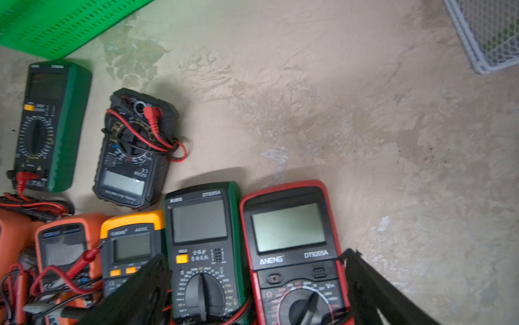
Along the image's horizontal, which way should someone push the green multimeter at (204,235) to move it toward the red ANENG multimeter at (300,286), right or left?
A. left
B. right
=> B
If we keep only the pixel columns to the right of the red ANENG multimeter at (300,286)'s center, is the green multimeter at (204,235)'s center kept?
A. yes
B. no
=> B
